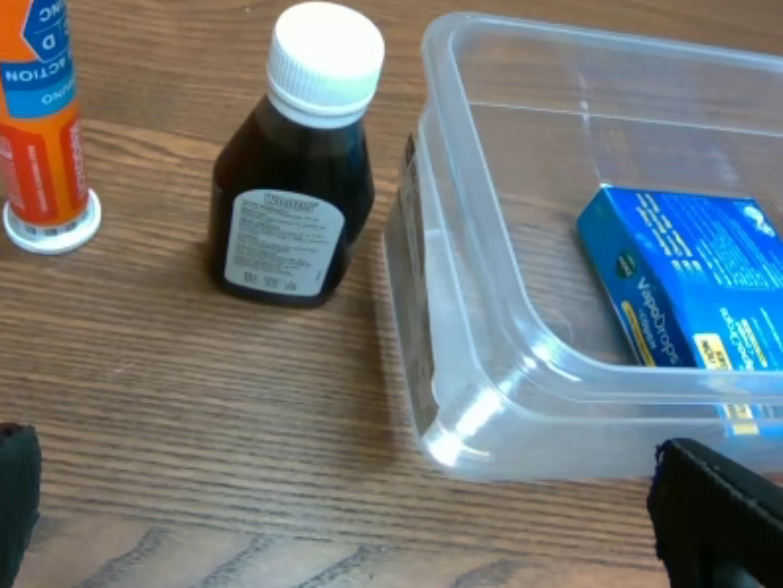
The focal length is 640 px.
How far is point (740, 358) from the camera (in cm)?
22.7
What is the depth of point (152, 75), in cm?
30.2
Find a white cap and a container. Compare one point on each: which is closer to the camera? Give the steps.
White cap: at (326, 58), depth ≈ 15.9 cm
Container: at (570, 111), depth ≈ 25.9 cm
Comparison: 15.9 < 25.9
Answer: white cap
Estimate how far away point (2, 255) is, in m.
0.230
